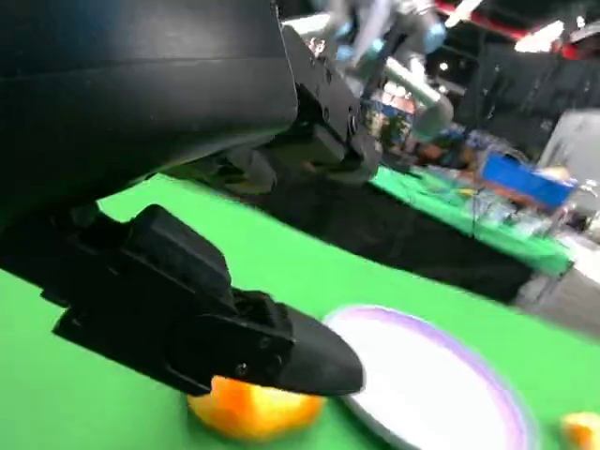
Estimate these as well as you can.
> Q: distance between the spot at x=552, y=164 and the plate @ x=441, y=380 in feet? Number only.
5.2
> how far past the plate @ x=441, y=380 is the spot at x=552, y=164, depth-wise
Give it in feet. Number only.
3.9
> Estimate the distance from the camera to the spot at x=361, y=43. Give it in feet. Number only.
5.5
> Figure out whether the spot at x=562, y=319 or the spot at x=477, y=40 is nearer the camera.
spot at x=562, y=319
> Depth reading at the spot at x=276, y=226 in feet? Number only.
2.1
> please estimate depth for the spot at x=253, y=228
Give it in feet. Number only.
2.0
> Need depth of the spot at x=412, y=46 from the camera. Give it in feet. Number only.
5.6
